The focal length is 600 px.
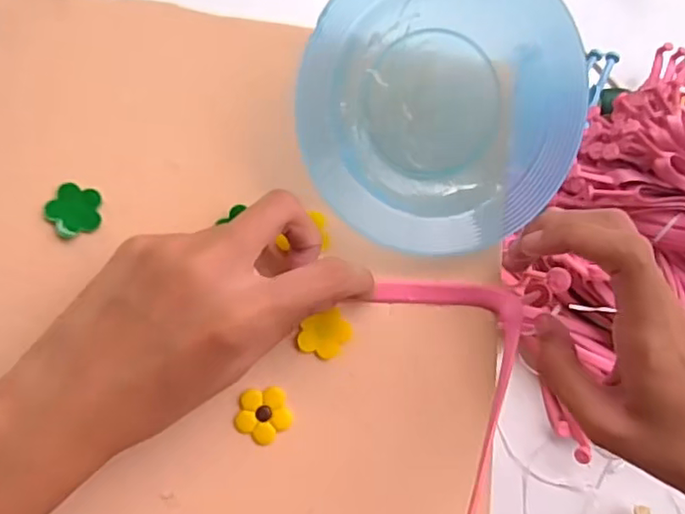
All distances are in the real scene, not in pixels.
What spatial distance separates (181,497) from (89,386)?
0.078 metres

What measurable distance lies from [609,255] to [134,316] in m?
0.174

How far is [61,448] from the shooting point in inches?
8.53

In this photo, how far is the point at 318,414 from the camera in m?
0.271

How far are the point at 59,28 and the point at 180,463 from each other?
198 mm

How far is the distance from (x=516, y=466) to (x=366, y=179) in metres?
0.360

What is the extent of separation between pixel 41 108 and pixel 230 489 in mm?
186

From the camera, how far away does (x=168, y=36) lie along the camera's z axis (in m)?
0.264

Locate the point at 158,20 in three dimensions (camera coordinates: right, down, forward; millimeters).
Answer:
(-81, -105, 264)

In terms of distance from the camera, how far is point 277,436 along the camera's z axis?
271 mm

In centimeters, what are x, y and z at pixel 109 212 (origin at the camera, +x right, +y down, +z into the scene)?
(-10.3, -2.0, 27.1)

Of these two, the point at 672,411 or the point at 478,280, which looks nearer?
the point at 672,411

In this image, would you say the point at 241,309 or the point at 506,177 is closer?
the point at 241,309

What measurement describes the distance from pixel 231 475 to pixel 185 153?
0.463 feet

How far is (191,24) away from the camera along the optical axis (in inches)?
10.32

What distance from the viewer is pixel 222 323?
0.706ft

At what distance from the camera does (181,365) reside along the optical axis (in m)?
0.218

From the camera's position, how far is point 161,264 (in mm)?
225

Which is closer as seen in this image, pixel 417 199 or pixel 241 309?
pixel 241 309

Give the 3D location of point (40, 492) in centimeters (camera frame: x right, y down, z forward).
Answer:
(-10.4, 8.1, 21.8)

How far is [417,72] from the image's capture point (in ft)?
0.868
